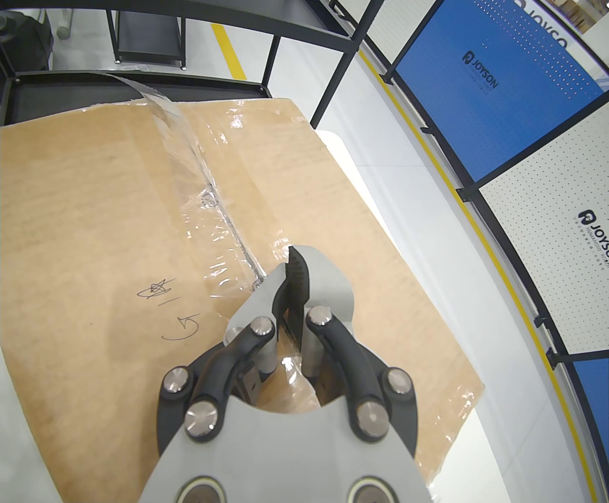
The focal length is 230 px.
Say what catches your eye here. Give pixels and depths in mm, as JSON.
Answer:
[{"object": "box", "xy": [136, 165], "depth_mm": 143}]

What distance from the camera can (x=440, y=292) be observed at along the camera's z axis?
52.11 inches

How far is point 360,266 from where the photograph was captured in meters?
0.177

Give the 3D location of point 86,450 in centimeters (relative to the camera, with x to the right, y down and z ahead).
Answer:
(-8.5, 7.8, 8.5)

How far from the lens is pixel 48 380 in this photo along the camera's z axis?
0.089 m

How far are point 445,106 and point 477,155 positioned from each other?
1.480 ft

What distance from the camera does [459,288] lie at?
1404 millimetres

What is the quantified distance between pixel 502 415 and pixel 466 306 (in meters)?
0.581

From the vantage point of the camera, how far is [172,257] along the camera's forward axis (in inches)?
5.14

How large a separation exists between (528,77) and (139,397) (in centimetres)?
209.2

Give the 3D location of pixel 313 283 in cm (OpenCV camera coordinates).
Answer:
(0.6, 1.2, 9.4)

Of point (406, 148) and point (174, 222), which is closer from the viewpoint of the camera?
point (174, 222)

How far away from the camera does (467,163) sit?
159.8 cm

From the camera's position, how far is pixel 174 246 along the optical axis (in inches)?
5.25

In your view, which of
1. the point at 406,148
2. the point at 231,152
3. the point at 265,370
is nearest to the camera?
the point at 265,370

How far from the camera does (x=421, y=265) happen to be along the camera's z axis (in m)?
1.355

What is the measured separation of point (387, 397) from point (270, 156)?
175 mm

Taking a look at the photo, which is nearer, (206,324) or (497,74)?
(206,324)
